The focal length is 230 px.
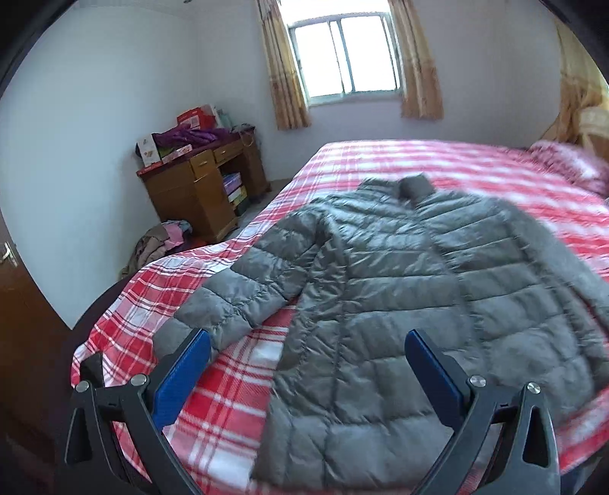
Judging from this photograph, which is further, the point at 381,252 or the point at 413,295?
the point at 381,252

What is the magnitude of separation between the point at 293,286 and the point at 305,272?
1.28 inches

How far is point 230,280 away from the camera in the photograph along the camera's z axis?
15.57 inches

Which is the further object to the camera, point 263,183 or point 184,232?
point 263,183

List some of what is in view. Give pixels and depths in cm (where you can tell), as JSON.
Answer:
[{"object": "window", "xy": [343, 57]}, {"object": "jacket", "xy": [400, 305], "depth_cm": 28.7}]

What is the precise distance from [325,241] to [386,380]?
26.0 cm

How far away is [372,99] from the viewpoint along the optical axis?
1765 mm

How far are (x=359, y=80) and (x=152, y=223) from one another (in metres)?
2.335

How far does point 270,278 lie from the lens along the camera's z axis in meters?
0.387

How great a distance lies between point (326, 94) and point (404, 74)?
2.652 feet

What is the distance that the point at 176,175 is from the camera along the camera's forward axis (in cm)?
150.1

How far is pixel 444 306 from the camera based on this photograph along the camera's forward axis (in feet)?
0.883

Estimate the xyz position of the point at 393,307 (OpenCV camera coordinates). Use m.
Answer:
(0.112, 0.060, 0.286)

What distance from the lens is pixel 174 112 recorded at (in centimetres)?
173.9

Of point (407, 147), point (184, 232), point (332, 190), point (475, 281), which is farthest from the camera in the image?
point (184, 232)

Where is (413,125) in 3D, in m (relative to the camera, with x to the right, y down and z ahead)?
(1.016, -1.287, 1.790)

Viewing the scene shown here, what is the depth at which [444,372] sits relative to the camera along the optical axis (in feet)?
0.242

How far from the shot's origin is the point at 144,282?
474 mm
